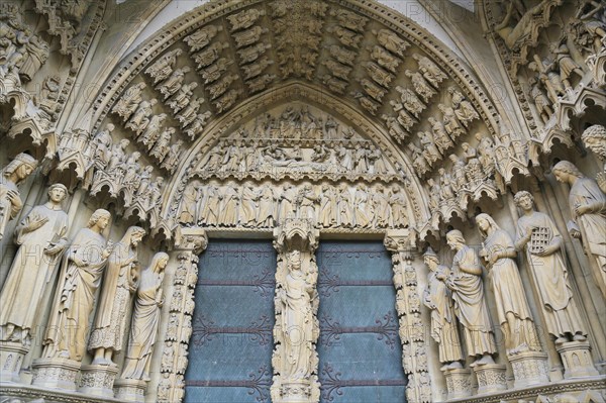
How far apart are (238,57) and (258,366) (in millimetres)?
4026

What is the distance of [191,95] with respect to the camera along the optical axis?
626 cm

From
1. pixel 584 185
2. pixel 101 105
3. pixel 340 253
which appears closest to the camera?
pixel 584 185

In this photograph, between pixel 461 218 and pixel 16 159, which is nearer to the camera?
pixel 16 159

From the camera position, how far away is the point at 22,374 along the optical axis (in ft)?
13.1

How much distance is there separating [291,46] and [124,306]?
414 cm

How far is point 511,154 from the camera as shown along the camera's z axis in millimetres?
4762

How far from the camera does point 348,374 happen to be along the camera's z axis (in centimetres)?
545

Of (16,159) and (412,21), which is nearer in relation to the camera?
(16,159)

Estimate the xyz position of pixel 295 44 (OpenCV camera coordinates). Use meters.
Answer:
(-0.11, -2.22, 6.68)

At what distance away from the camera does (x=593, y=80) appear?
4.00m

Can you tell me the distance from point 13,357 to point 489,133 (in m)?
5.14

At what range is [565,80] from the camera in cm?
451

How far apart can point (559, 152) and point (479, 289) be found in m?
1.53

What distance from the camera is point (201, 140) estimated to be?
6.76 meters

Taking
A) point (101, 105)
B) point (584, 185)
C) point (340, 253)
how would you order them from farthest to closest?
point (340, 253)
point (101, 105)
point (584, 185)

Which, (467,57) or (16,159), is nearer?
(16,159)

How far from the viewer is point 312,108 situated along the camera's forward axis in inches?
289

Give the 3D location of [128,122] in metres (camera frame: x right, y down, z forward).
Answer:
(-2.04, -0.92, 5.53)

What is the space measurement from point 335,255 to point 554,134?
9.75 ft

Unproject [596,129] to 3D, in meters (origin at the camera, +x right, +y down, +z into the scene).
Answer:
(2.42, -0.59, 3.89)

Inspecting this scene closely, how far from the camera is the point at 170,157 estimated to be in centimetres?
618

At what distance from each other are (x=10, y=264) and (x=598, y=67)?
5.31 metres
